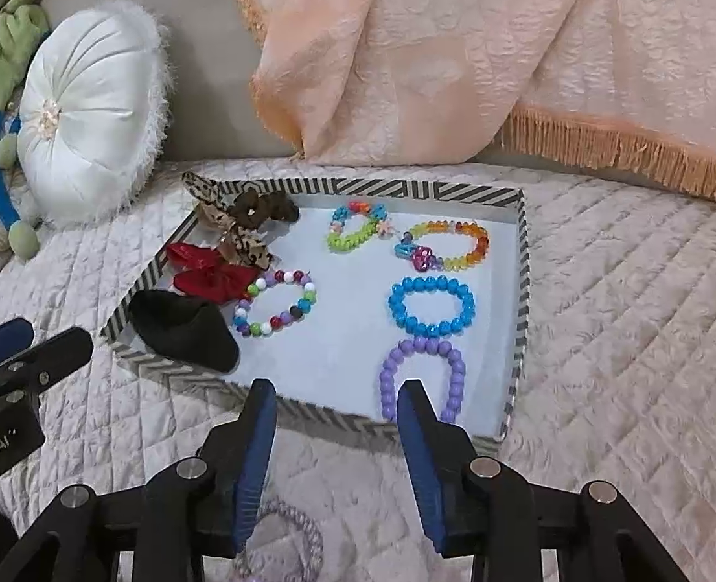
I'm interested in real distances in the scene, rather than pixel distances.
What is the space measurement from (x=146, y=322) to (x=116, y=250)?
23.5 cm

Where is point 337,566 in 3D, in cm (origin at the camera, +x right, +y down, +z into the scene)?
(-0.9, 15.5, 18.7)

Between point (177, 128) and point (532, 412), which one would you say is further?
point (177, 128)

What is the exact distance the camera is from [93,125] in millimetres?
437

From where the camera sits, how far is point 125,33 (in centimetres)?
41.6

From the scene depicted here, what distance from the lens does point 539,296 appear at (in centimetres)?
29.4

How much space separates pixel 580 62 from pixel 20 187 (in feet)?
2.95

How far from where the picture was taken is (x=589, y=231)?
32.9cm

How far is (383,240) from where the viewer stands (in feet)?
1.19

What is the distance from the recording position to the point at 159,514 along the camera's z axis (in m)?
0.06

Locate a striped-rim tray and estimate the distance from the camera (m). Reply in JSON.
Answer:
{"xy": [521, 285], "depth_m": 0.274}

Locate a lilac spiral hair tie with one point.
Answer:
(317, 547)

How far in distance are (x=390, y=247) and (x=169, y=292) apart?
195 millimetres

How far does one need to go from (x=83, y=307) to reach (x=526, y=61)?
0.55 metres

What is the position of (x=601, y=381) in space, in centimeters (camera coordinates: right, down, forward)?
(16.9, 6.2, 23.5)

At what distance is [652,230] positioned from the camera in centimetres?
31.5

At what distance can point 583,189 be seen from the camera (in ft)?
1.22

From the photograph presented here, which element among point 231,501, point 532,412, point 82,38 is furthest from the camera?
point 82,38

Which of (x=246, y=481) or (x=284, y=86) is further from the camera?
(x=284, y=86)
